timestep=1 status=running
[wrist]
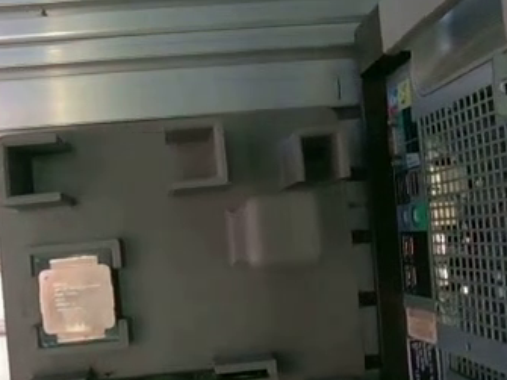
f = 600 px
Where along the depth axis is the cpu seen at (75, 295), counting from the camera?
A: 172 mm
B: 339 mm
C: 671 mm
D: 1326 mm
B
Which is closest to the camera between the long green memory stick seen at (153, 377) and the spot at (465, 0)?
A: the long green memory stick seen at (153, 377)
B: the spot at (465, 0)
B
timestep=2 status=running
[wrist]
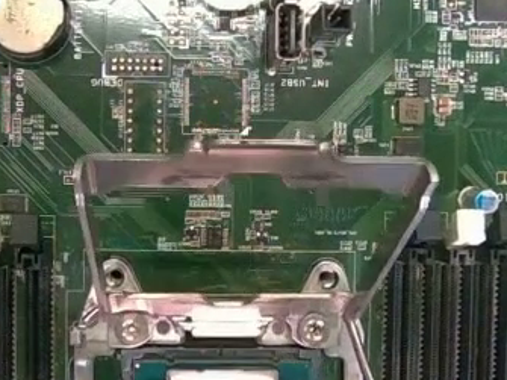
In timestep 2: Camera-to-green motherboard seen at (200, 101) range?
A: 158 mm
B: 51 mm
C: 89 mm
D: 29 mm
A
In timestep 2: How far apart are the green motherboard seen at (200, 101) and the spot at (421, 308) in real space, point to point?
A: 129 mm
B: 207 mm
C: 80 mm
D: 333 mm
C
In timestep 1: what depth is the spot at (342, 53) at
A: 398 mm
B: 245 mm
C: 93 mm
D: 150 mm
A
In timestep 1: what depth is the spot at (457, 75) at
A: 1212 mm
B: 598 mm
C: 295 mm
C
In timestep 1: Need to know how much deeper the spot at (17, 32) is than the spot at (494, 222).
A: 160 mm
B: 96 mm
B
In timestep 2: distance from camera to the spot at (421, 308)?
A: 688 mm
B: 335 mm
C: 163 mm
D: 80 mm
C
